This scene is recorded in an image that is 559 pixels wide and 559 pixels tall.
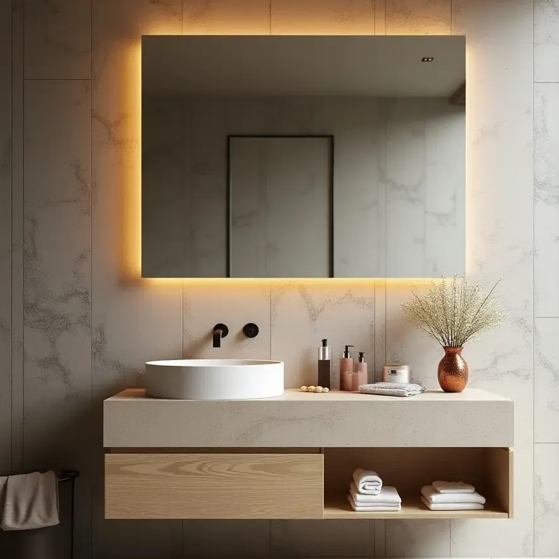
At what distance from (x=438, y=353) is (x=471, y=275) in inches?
14.6

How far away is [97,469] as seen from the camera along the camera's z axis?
318cm

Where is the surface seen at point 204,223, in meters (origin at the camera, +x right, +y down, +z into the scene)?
(-0.33, -0.24, 3.20)

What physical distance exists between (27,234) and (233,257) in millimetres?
898

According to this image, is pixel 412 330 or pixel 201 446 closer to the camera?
pixel 201 446

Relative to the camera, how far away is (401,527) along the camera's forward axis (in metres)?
3.18

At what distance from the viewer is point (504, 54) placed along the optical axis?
3.26 m

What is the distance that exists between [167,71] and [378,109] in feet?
3.03

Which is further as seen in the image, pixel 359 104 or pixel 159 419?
pixel 359 104

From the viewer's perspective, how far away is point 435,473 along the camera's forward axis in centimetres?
318

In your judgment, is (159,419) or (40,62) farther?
(40,62)

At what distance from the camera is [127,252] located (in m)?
3.22

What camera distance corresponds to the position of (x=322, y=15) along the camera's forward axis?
324 centimetres

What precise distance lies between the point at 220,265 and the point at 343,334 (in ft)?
2.00

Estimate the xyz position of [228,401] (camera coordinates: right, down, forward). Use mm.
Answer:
(-188, 452, 2731)

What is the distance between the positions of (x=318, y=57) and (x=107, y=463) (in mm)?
1896

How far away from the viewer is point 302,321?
322cm

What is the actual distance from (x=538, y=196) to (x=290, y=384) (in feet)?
4.45

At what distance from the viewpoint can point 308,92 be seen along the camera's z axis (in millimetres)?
3216

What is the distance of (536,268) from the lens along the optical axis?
10.6 ft

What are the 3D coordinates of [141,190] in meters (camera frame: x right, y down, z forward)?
(-0.60, -0.38, 3.21)
